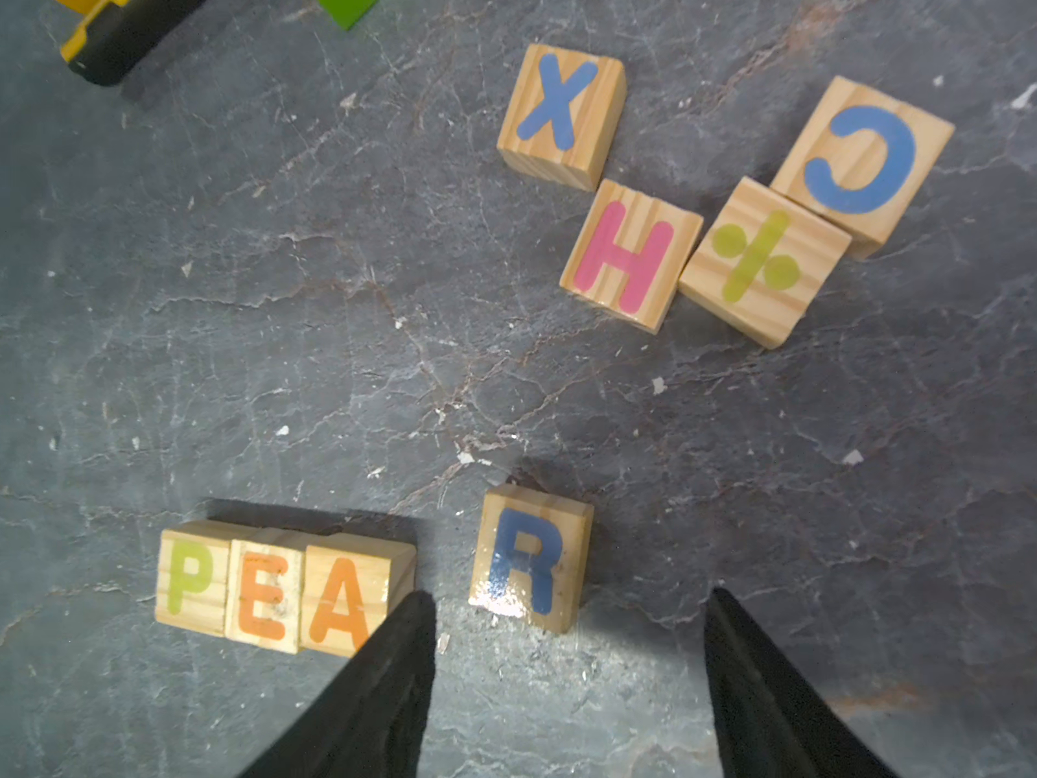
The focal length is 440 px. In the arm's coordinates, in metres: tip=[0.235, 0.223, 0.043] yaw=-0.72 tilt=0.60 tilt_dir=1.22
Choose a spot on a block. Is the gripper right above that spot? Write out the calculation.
Block: pixel (346, 599)
Where the gripper would land: (601, 572)
Gap right in the picture ~ -0.076 m
Gap up in the picture ~ -0.009 m
Picture right, in the arm's axes = (cos(yaw), sin(yaw)) = (cos(-0.72), sin(-0.72)) = (0.752, -0.659)
Picture up, in the arm's axes = (-sin(yaw), cos(yaw)) = (0.659, 0.752)
Move = gap right * picture right + gap up * picture up = -0.076 * (0.752, -0.659) + (-0.009) * (0.659, 0.752) = (-0.063, 0.043) m
Goal = tip + move = (0.235, 0.223) + (-0.063, 0.043) = (0.172, 0.266) m
Length of the move = sqrt((-0.063)**2 + 0.043**2) = 0.076 m
Lined up (within 0.02 m)? 0.076 >= 0.02, so no
